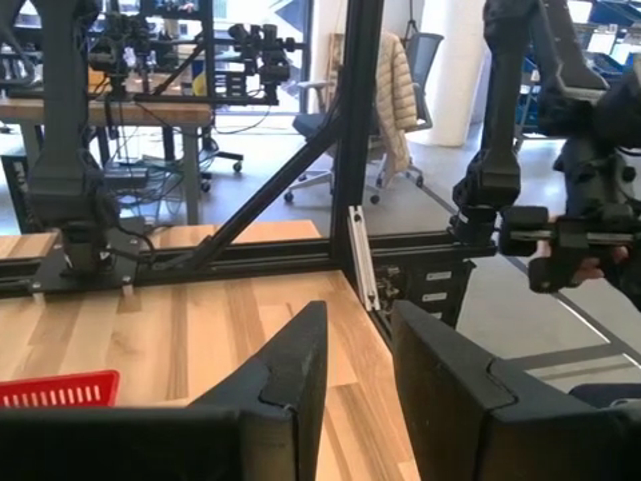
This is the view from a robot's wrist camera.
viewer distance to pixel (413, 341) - 3.4 inches.
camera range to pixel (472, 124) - 179.7 inches.
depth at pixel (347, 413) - 16.9 inches.
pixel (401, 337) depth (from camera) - 3.7 inches.
